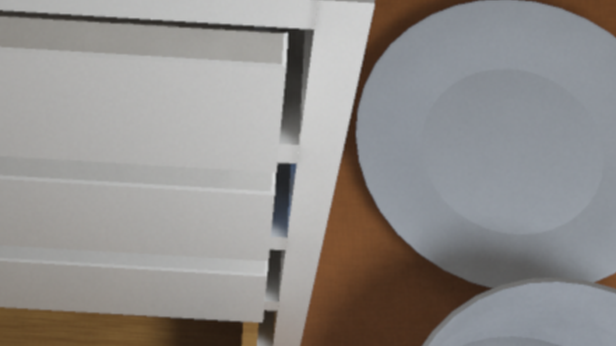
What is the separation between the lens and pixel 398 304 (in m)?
0.774

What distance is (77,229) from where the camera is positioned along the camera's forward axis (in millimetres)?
441

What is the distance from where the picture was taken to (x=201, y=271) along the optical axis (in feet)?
1.590

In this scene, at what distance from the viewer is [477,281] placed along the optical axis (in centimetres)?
76.1
